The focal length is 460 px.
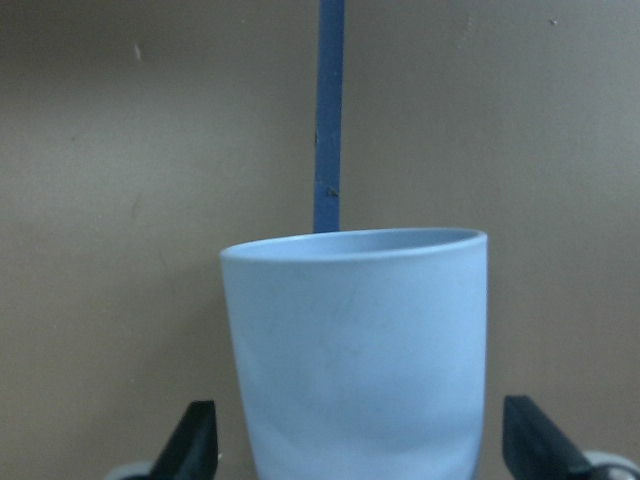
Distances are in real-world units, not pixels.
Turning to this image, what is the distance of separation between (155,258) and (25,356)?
0.061 meters

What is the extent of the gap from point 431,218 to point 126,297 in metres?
0.125

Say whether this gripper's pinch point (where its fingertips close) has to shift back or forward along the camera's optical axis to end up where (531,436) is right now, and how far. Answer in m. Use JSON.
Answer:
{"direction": "back", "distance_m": 0.036}

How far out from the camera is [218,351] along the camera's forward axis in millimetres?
182

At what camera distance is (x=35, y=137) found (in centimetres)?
17.7

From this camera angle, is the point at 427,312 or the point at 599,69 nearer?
the point at 427,312

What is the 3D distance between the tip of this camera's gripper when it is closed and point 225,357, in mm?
56

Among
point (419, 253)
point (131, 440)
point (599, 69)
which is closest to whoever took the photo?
point (419, 253)

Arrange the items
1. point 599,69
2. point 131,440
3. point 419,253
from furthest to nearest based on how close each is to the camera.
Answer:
point 599,69 > point 131,440 > point 419,253

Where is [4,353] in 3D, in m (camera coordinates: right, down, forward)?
(-0.120, 0.042, 0.174)

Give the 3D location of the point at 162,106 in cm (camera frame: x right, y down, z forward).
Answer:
(-6.2, -5.3, 18.1)

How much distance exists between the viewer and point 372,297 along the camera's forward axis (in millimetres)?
147

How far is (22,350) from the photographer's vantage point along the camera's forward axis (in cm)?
17.5

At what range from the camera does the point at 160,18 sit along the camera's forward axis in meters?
0.182

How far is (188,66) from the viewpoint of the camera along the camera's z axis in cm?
18.2

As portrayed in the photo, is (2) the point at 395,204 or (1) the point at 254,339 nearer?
(1) the point at 254,339

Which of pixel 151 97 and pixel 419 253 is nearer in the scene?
pixel 419 253

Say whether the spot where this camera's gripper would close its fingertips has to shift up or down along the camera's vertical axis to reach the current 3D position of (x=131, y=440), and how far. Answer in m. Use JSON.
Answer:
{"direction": "down", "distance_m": 0.019}

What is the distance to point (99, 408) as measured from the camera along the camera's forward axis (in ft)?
0.581

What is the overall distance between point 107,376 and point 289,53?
0.476 ft

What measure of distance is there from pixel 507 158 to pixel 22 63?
19.6 cm

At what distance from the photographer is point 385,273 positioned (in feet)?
0.483

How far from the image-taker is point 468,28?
194mm

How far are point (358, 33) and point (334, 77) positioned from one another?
0.021m

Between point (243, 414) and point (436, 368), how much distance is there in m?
0.078

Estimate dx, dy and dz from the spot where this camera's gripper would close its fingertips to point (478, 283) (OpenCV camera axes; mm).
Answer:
(47, -42, 13)

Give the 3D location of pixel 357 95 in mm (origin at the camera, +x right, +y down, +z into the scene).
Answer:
(15, -59, 189)
